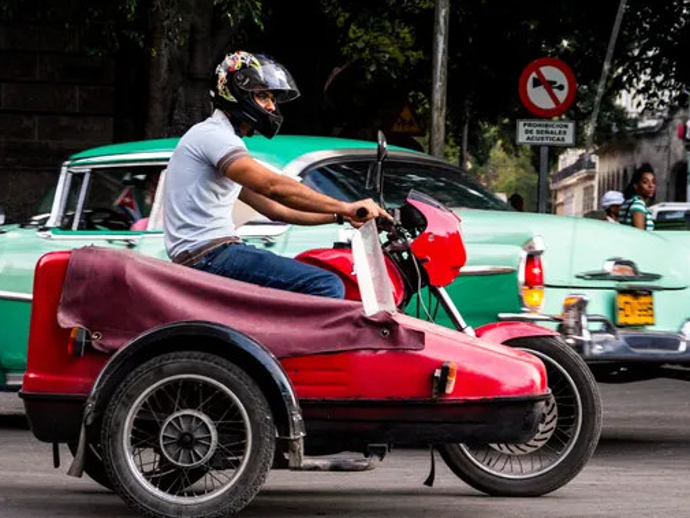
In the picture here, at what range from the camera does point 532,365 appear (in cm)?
715

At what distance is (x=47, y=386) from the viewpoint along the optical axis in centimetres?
700

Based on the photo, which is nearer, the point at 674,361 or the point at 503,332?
the point at 503,332

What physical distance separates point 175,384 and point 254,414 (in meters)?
0.32

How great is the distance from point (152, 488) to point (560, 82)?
12.8 meters

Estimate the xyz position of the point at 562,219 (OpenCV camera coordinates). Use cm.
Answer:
(114, -21, 999)

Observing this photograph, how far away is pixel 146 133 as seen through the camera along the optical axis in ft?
65.8

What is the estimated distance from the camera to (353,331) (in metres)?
6.93

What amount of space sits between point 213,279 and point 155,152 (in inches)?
134

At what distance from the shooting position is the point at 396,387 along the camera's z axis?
22.8ft

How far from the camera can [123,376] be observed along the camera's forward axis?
22.3 feet

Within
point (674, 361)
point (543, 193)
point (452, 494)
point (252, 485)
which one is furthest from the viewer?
point (543, 193)

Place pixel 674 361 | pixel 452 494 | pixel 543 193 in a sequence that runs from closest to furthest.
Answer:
pixel 452 494 → pixel 674 361 → pixel 543 193

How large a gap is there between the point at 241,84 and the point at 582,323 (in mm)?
3124

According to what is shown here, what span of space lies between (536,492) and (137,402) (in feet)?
6.12

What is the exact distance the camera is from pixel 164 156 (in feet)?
33.5

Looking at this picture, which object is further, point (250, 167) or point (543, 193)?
point (543, 193)

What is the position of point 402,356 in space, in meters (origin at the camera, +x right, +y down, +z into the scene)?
(0.21, 0.35, 6.93)

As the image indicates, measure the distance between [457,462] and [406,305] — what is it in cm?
70

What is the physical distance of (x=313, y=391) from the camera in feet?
22.8

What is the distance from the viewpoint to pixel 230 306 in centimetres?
694

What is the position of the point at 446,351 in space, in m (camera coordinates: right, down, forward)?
(0.37, 0.34, 6.99)

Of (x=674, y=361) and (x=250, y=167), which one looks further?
(x=674, y=361)
